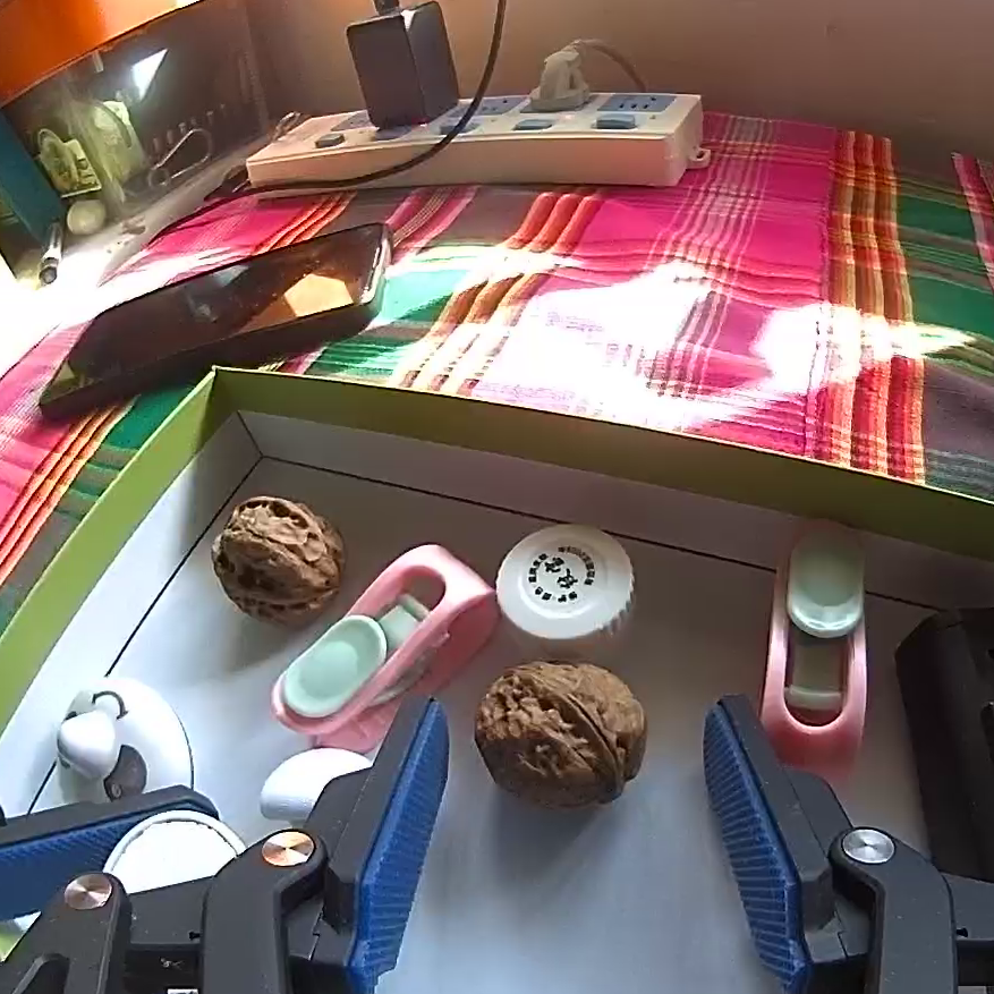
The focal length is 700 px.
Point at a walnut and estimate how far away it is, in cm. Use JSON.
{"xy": [559, 731], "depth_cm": 10.9}
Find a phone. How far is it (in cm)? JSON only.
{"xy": [281, 302], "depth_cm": 23.6}
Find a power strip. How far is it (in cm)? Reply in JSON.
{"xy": [621, 138], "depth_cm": 26.9}
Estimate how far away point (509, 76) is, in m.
0.404
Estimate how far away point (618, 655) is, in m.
0.141
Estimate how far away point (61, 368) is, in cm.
24.4
